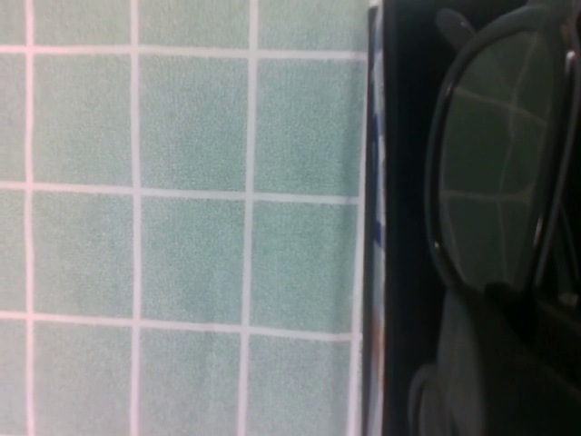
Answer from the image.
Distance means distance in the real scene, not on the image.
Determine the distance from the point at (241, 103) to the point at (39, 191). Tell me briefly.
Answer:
approx 0.079m
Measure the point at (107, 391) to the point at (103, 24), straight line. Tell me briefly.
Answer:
It comes to 0.130m.
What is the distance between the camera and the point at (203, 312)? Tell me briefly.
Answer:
Approximately 0.195m.
